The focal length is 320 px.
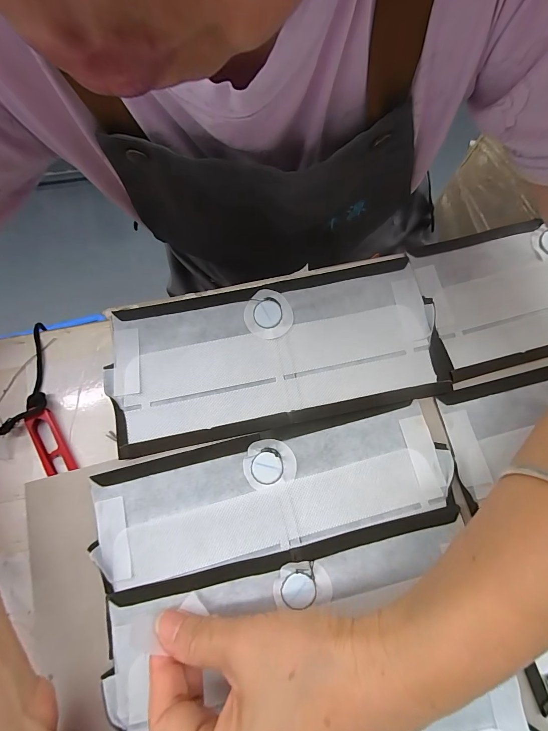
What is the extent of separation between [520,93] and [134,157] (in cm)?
22.9

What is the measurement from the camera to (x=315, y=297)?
9.59 inches

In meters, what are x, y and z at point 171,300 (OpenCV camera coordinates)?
(-0.080, -0.051, 0.246)

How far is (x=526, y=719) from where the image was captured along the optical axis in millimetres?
188

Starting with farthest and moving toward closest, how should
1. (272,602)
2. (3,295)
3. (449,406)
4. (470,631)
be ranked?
(3,295) > (449,406) > (272,602) > (470,631)

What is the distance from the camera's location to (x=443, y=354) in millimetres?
233

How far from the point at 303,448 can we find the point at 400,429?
0.233ft

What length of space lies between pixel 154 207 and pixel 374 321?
207mm

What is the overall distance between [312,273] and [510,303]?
156 mm

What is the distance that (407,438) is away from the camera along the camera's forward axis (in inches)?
8.82

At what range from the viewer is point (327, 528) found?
21.2 centimetres

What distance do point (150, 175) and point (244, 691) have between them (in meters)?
0.31

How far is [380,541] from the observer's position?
0.21 metres

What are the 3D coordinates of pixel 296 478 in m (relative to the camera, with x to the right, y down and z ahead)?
(0.016, 0.078, 0.218)

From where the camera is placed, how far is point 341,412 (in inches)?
9.00

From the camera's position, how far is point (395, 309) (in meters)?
0.24

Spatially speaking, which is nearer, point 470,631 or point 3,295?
point 470,631

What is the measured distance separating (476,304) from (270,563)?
24.1 centimetres

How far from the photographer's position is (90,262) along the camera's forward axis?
525mm

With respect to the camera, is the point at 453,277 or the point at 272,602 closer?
the point at 272,602

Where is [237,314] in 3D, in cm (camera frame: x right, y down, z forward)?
(-2.8, -3.9, 24.1)

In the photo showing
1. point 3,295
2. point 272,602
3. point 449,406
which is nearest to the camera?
point 272,602

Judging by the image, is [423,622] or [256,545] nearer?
[423,622]
